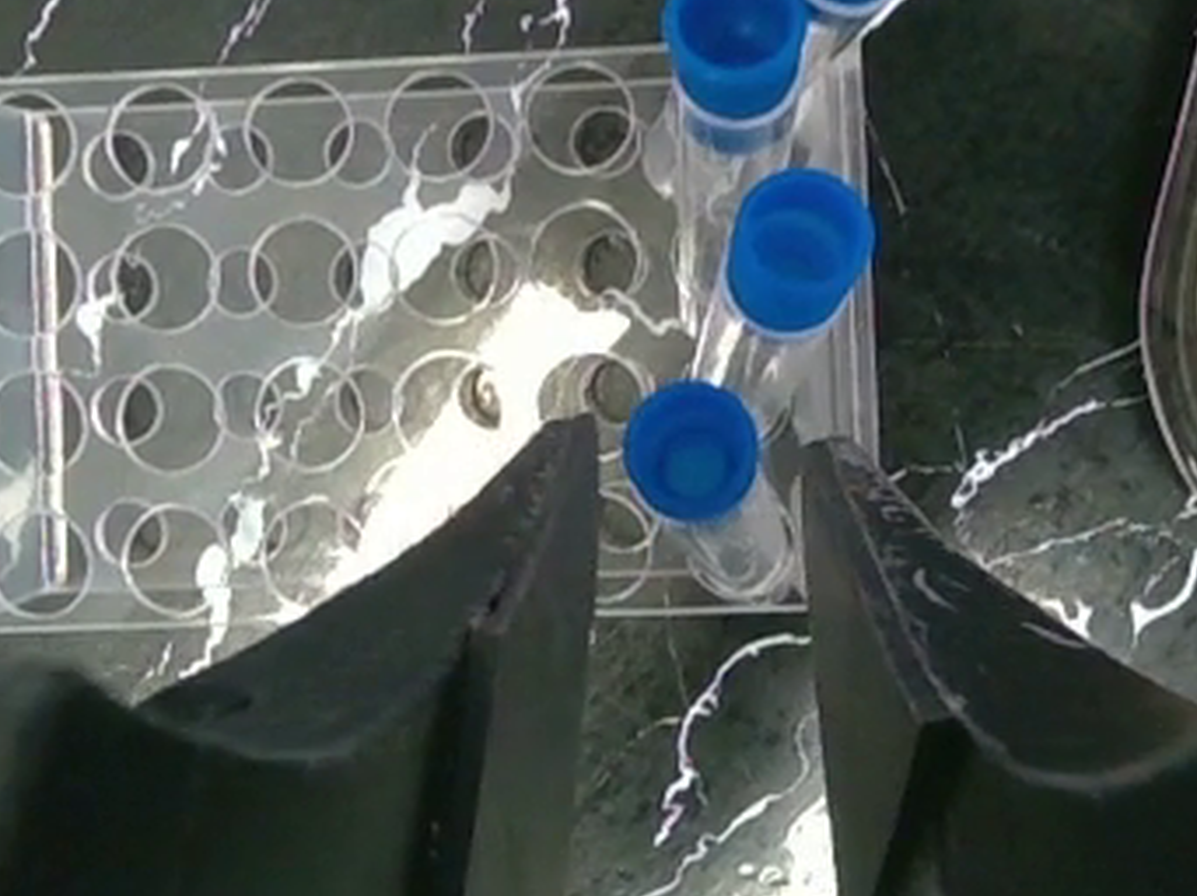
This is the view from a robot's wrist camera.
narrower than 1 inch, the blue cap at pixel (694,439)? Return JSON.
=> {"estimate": true}
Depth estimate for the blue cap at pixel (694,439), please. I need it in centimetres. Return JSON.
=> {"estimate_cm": 12.8}
